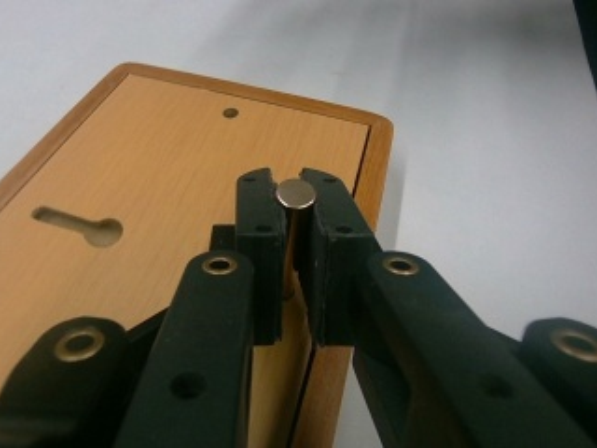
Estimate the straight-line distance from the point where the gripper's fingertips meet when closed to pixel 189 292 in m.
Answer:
0.046

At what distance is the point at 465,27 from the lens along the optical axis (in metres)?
0.273

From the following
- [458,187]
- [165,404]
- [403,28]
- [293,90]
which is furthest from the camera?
[403,28]

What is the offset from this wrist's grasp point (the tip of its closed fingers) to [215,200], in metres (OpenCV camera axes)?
(-0.021, -0.003, 0.021)

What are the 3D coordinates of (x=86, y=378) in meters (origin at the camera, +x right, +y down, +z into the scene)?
(-0.028, 0.020, 0.051)

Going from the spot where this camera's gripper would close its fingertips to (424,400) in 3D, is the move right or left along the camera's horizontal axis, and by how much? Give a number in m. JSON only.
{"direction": "right", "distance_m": 0.023}

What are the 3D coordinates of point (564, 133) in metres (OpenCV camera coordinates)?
(0.129, -0.044, 0.210)

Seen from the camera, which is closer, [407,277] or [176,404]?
[176,404]

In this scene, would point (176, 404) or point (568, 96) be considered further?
point (568, 96)

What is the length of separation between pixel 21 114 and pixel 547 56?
295 millimetres

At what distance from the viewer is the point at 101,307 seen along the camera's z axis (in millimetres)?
100

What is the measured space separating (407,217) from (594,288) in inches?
2.72

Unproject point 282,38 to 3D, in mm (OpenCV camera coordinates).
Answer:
(-10, -112, 245)

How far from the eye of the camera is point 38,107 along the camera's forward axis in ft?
0.609

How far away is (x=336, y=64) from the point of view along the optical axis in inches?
9.14

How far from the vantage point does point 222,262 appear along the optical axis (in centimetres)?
7.6

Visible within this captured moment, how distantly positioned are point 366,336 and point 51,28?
10.28 inches

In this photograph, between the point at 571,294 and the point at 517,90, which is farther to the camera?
the point at 517,90

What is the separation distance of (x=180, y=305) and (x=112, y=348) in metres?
0.012

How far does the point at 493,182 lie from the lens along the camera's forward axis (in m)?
0.186

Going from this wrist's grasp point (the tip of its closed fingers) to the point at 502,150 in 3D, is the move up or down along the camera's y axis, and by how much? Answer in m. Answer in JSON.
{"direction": "up", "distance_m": 0.030}

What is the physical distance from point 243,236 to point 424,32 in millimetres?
238

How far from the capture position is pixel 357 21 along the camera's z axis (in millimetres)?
265

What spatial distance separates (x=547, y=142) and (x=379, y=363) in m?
0.177

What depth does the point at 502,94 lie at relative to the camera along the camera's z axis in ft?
0.746

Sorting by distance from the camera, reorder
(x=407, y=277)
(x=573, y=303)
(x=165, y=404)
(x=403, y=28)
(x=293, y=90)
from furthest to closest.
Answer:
1. (x=403, y=28)
2. (x=293, y=90)
3. (x=573, y=303)
4. (x=407, y=277)
5. (x=165, y=404)

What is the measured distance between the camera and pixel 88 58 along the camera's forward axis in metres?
0.214
